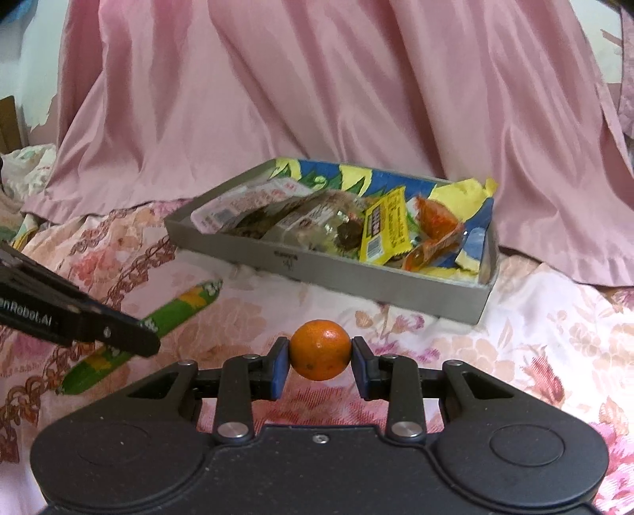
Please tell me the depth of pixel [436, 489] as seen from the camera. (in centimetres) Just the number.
3.7
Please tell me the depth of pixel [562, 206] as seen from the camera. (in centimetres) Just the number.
28.1
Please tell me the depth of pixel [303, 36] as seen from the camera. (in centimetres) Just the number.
35.2
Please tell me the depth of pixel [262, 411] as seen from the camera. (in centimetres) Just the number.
16.4
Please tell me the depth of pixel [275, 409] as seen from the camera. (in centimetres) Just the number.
16.7
